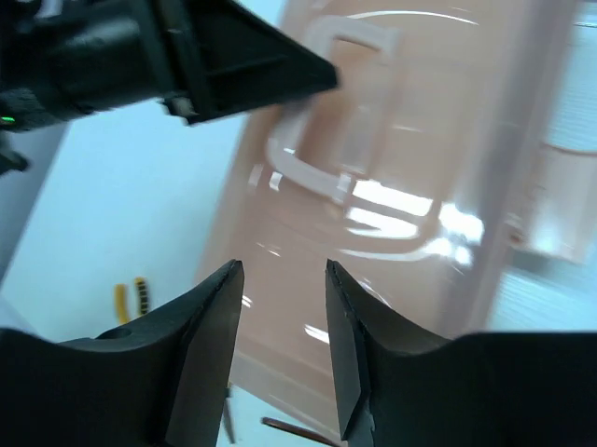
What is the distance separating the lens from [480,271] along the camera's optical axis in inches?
8.11

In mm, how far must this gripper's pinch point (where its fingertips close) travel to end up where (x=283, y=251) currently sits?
99

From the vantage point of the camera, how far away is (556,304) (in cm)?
35.0

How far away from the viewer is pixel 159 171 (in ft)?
1.963

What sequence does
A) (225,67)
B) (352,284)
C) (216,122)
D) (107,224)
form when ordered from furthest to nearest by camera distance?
(107,224)
(216,122)
(225,67)
(352,284)

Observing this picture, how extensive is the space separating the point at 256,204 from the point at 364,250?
0.087 meters

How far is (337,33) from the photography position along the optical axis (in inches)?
9.20

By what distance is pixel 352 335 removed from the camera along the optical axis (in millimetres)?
83

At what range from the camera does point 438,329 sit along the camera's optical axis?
0.658 ft

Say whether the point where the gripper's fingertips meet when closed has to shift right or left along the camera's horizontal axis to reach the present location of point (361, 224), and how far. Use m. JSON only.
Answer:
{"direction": "right", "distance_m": 0.045}

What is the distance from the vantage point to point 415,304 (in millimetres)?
207

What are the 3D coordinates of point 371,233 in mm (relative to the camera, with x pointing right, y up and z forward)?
(45, -3, 224)

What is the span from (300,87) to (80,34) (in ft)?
0.405

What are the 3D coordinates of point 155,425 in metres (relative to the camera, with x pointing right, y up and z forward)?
(-0.027, -0.037, 0.068)

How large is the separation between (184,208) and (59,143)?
389 mm

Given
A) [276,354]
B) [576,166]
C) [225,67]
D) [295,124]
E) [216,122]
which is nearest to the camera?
[225,67]

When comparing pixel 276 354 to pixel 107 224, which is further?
pixel 107 224

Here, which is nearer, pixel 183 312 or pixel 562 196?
pixel 183 312

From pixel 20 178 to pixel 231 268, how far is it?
31.38 inches

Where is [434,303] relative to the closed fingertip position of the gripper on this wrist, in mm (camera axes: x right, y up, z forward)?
(82, -25, 54)

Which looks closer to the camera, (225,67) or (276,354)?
(225,67)

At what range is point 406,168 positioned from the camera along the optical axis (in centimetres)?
22.3

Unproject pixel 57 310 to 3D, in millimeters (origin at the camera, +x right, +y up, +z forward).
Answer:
(-436, -147, 653)

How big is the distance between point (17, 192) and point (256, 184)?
70.1 centimetres

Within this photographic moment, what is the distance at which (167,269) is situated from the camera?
1.834 feet

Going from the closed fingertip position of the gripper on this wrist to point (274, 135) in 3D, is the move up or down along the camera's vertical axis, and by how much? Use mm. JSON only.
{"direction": "up", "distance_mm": 76}

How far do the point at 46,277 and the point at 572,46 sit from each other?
2.804 ft
